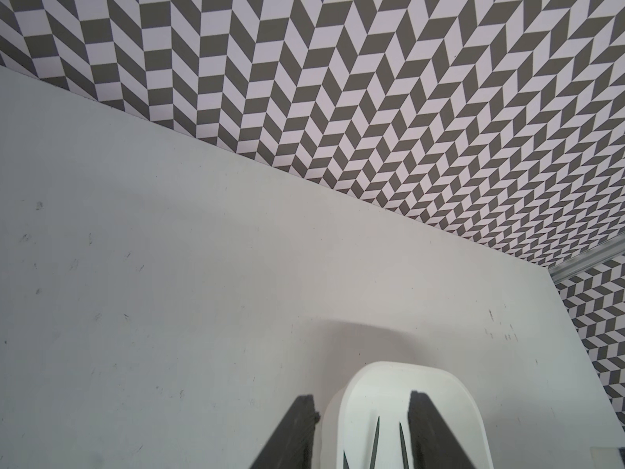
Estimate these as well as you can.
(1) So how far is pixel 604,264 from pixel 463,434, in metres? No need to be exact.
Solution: Approx. 0.66 m.
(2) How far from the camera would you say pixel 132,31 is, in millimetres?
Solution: Approx. 300 mm.
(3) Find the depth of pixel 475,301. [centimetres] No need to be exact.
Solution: Approx. 44 cm.
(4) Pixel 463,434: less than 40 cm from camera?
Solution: Yes.
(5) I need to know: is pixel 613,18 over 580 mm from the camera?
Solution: No.
